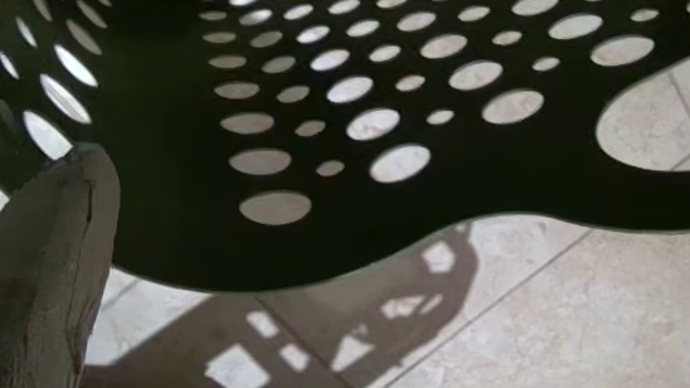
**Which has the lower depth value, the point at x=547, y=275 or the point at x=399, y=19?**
The point at x=399, y=19.

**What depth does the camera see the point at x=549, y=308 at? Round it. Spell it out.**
Twenty-five inches.

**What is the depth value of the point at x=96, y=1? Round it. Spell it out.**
Thirteen inches.

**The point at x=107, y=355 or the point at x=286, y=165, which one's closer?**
The point at x=286, y=165.

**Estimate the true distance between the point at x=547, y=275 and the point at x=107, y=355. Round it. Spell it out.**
Thirteen inches.

